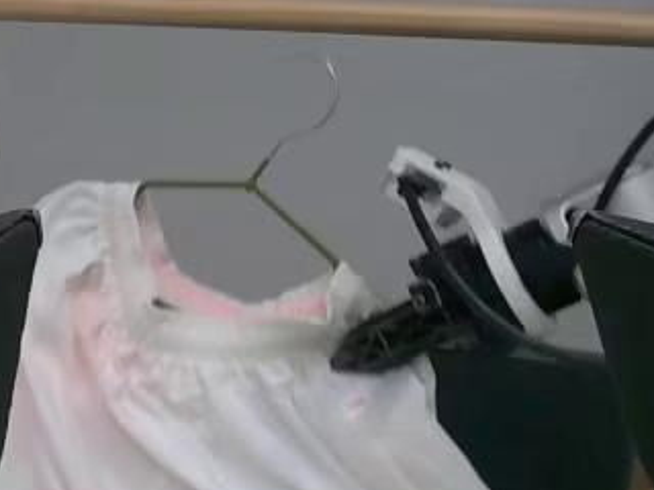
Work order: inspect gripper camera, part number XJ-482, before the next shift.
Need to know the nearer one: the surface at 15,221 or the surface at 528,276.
Looks like the surface at 15,221.
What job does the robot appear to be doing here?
It seems to be handling a white garment on a hanger, probably to hang it up.
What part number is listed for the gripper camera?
XJ-482
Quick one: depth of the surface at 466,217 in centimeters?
43.7 cm from the camera.
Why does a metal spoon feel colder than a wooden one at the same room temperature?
Metal conducts heat away from your hand faster than wood does.
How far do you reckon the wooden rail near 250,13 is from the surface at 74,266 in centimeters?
Roughly 23.5 cm.
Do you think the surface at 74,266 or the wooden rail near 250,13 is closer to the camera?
The surface at 74,266 is nearer the lens.
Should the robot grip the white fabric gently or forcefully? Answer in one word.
Gently
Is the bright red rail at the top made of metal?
The rail at the top isn't bright red; it is a light tan colour and looks wooden.
